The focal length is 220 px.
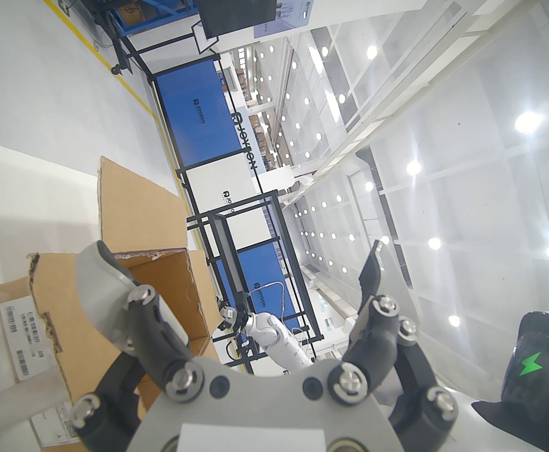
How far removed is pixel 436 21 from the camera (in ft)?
10.354

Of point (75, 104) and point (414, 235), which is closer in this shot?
point (75, 104)

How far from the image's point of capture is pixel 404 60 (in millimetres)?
3740

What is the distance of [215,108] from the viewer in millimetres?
3202

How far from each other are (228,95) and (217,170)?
3.794 feet

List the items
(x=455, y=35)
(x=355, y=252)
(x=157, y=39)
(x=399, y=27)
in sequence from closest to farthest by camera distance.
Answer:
(x=157, y=39)
(x=455, y=35)
(x=399, y=27)
(x=355, y=252)

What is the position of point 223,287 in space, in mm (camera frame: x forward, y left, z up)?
(3113, 745, -893)

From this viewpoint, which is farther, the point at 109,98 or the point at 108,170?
the point at 109,98

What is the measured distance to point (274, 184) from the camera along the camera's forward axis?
5.687 meters

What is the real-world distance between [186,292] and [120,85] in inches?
107.53

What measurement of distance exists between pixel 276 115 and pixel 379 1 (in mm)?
3433

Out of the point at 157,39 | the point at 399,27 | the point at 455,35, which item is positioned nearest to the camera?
the point at 157,39

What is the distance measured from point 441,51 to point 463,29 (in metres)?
0.381

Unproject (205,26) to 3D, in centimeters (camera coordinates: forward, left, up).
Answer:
(217.9, 70.8, 206.1)

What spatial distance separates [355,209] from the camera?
5810 millimetres

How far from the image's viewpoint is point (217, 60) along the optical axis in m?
3.223

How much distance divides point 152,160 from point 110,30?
1264 mm

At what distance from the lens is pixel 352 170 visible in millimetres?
5713

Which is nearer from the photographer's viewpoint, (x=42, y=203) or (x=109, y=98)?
(x=42, y=203)

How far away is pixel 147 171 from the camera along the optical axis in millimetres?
2263

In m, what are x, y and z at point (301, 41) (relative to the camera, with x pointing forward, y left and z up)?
(4.471, -0.562, 3.803)

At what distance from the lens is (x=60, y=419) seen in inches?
8.31

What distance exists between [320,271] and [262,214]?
4.332 m
